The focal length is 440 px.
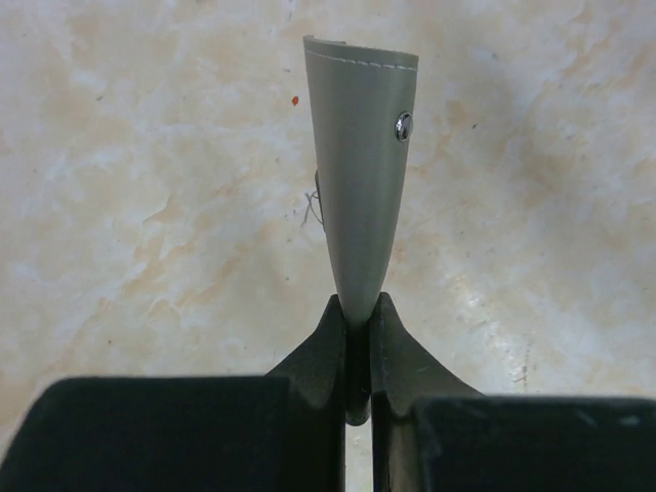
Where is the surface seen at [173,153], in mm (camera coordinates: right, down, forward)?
(-104, -63, 310)

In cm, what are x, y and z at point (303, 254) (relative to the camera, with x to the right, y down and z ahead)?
(-1.5, 0.6, 29.9)

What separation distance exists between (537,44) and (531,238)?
6.01 inches

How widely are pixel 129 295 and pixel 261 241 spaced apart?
0.091 metres

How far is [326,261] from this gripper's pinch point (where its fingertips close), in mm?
151

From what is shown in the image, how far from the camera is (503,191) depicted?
0.308 m

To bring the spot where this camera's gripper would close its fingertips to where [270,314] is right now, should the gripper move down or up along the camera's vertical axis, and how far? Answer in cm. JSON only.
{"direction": "down", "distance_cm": 2.5}

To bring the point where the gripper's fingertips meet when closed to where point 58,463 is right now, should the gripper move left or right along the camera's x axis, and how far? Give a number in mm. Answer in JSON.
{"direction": "left", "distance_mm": 30}

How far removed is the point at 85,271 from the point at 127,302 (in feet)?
0.113

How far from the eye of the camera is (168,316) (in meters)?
0.292

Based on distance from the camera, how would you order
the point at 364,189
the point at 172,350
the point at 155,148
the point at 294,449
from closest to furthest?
the point at 294,449, the point at 364,189, the point at 172,350, the point at 155,148

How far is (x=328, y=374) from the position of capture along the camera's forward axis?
8.2 cm

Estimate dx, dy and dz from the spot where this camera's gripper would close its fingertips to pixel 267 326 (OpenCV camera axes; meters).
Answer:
(-0.051, 0.033, 0.143)

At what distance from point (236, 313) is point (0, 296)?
147 millimetres

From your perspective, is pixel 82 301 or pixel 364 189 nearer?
pixel 364 189

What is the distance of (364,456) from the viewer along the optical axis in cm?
7.7

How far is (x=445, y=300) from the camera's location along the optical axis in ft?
0.968

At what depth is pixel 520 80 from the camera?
32.2 centimetres

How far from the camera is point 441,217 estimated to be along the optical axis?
0.304 meters

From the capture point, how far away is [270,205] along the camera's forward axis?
305 mm

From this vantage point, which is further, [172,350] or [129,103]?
[129,103]

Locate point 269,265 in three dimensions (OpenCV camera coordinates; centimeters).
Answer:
(-3.8, 1.3, 29.8)

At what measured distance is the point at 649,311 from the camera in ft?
0.966

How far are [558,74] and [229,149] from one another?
0.826 feet

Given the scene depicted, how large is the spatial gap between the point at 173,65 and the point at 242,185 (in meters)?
0.101

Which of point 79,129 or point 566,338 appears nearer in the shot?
point 566,338

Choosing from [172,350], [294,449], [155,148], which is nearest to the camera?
[294,449]
